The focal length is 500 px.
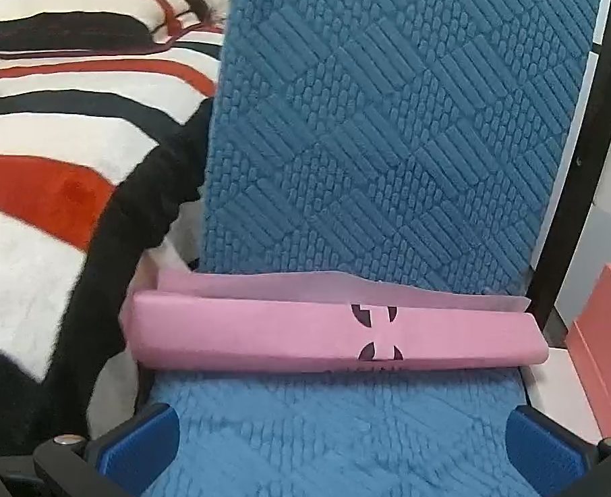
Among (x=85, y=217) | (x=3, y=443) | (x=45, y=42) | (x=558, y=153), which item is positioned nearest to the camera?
(x=3, y=443)

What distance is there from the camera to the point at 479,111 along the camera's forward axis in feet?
1.686

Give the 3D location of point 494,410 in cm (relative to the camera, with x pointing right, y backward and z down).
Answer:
(18.2, -44.9, 15.4)

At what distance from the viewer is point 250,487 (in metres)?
0.347

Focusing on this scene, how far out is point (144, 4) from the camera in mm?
939

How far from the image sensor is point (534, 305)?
597 mm

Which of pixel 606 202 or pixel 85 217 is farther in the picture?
pixel 606 202

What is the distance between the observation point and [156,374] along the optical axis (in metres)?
0.436

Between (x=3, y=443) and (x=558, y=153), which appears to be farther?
(x=558, y=153)

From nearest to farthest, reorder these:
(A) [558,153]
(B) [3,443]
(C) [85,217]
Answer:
(B) [3,443] → (C) [85,217] → (A) [558,153]

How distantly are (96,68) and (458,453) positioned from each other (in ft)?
2.359

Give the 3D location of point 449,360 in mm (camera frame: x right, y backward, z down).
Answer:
(140, -472, 108)

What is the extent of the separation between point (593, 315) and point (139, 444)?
0.602m

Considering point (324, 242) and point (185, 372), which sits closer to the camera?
point (185, 372)

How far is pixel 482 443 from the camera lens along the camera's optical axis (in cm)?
40.7

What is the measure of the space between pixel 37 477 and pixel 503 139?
541mm

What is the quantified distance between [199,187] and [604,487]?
21.11 inches

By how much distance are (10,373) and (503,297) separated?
0.509 metres

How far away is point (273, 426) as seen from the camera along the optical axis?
40.3 centimetres

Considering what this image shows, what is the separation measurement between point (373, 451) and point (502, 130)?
1.183 feet

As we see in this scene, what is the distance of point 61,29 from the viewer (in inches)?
33.22

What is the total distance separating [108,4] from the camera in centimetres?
89.3

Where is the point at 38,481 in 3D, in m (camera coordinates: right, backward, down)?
(-0.054, -0.082, 0.044)
